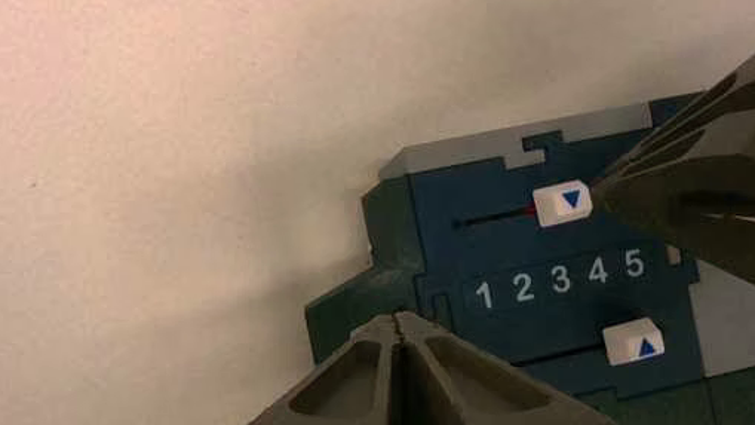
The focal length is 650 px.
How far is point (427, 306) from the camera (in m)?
0.24
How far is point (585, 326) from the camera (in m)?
0.24
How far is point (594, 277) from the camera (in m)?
0.24
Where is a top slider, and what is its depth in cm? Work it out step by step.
Location: (561, 204)
Edges: (534, 210), (590, 196)
Size in pixels = sqrt((590 - 534)**2 + (210 - 196)**2) = 58 px
Real size ~ 2.0 cm
Distance from the camera = focal length * real size / size in pixels = 650 * 2.0 / 58 = 22.4 cm
